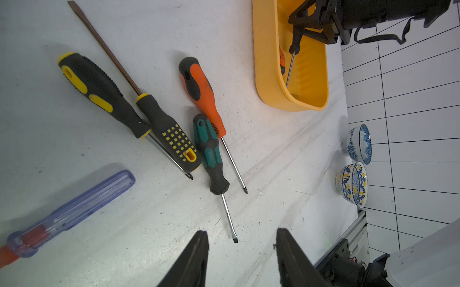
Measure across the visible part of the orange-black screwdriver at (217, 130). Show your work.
Physical size ≈ 20.0 cm
Edges: (184, 58), (247, 193)
Size in pixels = √((247 − 184)² + (193 − 58)²) = 149 px
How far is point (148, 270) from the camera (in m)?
0.173
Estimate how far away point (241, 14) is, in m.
0.287
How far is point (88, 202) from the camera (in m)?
0.137
